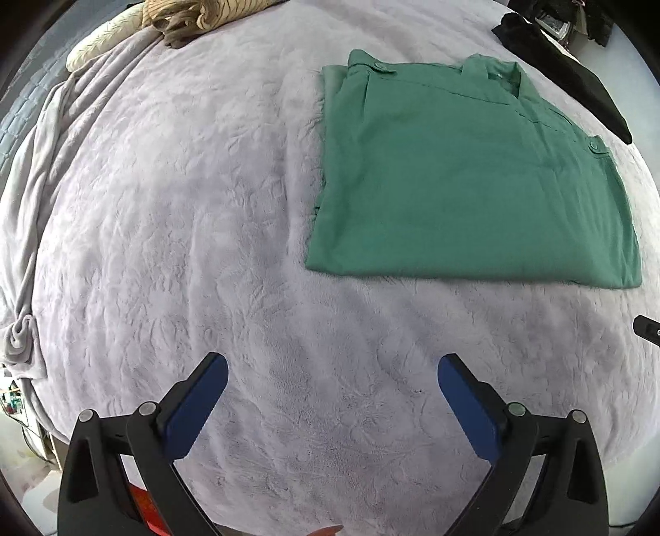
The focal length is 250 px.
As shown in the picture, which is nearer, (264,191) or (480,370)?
(480,370)

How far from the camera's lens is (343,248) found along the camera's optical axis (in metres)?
0.341

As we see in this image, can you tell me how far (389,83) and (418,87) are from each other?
6.2 cm

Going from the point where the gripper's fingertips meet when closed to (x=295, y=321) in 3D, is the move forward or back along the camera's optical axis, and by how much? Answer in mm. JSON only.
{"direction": "forward", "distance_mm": 198}

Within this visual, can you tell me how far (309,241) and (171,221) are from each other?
0.267 m

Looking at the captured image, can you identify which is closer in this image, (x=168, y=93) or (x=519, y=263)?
(x=519, y=263)

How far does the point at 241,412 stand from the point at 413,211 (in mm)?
373

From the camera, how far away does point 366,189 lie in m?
0.354

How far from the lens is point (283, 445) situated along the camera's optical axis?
0.288 m

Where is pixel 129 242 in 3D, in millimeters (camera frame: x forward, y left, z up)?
(388, 399, 74)

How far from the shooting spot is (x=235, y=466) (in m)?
0.282

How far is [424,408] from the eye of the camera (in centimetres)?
29.0

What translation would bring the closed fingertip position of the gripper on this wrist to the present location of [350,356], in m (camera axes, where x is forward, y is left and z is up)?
(0.183, -0.026, -0.064)

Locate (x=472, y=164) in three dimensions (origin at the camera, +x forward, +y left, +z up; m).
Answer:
(0.348, -0.239, 0.192)

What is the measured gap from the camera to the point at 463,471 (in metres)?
0.260

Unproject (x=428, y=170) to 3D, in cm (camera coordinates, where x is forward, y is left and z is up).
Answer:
(35.2, -15.5, 17.1)

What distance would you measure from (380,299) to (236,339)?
20.4 centimetres

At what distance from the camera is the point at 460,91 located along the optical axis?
376 millimetres

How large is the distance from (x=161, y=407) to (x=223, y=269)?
12.39 inches

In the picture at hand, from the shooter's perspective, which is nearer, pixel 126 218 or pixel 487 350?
pixel 487 350

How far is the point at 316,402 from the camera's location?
30.1cm

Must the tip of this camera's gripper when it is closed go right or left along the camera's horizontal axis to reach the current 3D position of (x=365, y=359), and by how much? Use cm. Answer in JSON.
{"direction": "right", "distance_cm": 4.6}

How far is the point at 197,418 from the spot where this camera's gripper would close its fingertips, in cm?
7.6

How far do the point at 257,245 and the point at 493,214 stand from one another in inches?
14.53

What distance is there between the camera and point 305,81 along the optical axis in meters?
0.433
